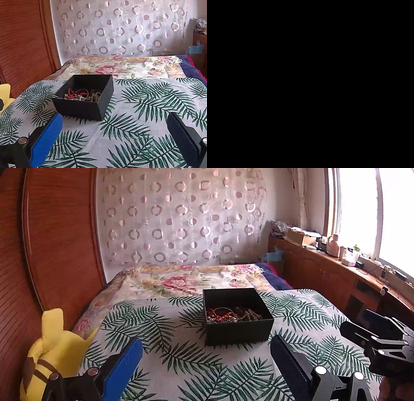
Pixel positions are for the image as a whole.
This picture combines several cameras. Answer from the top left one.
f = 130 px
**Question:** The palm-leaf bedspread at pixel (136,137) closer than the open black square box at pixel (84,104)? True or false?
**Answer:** true

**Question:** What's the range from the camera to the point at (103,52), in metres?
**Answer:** roughly 2.214 metres

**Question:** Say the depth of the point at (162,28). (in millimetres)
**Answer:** roughly 1764 millimetres

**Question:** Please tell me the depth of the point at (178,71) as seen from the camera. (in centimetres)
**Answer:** roughly 102.4 centimetres

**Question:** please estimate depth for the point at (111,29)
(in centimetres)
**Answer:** roughly 198.4 centimetres

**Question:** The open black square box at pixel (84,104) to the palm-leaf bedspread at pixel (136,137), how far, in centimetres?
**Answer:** roughly 12.8 centimetres

